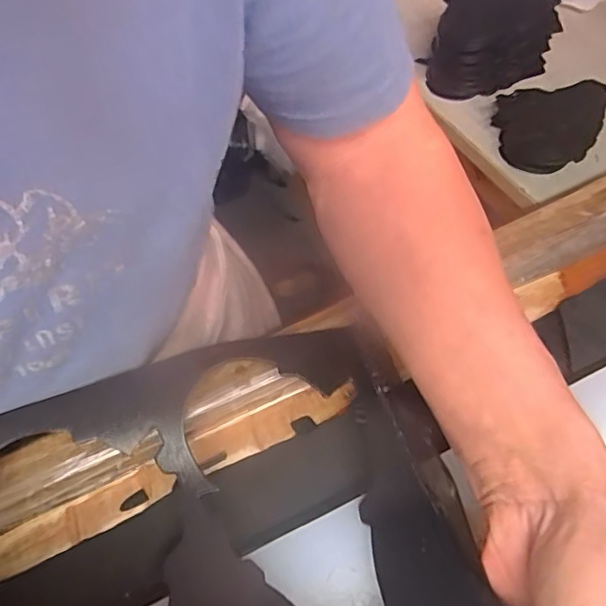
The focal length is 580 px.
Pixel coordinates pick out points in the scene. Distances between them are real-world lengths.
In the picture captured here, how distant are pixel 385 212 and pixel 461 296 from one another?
6.3cm

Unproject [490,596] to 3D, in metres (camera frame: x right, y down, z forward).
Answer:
(0.078, 0.121, 0.239)

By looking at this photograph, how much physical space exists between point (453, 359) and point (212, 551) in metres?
0.153

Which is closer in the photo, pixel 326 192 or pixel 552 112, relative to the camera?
pixel 326 192

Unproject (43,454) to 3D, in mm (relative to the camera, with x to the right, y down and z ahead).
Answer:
(-149, 87, 341)

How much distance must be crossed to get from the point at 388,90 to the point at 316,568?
242 millimetres

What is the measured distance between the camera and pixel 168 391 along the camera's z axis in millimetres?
323

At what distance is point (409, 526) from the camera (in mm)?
279

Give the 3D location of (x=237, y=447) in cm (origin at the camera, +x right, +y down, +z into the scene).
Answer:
(-4.0, 8.9, 35.9)

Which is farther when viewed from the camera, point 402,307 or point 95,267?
point 402,307

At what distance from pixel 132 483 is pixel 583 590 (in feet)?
0.818

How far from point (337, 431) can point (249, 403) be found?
57mm

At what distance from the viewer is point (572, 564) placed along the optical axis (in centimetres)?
20.8

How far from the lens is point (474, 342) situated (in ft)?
0.901

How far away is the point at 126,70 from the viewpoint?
0.214 m

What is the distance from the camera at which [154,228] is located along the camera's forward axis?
0.275 meters

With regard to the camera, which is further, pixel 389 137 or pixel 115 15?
pixel 389 137

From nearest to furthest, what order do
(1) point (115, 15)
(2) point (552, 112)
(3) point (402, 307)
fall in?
(1) point (115, 15) → (3) point (402, 307) → (2) point (552, 112)

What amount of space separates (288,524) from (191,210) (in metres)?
0.169

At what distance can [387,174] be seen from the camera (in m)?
0.314

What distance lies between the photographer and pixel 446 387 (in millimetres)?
278

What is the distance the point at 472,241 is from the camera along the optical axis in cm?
29.9

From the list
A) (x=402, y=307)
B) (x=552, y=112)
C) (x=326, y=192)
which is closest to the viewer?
(x=402, y=307)
